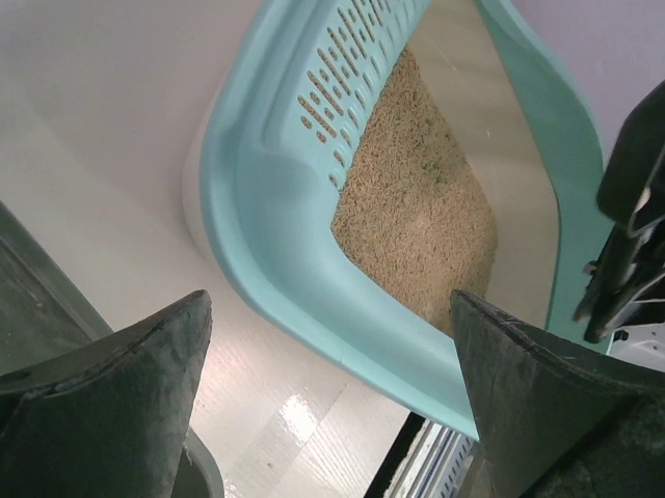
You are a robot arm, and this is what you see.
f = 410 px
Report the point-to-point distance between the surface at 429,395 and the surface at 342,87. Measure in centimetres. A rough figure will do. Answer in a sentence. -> It's about 20 cm.
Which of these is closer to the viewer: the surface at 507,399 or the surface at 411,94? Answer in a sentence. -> The surface at 507,399 is nearer.
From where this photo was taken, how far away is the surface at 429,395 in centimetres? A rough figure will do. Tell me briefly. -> Around 27 cm.
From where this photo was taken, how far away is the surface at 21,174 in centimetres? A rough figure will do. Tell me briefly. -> Approximately 20 cm.
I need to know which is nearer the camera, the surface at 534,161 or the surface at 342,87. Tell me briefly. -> Should be the surface at 342,87.
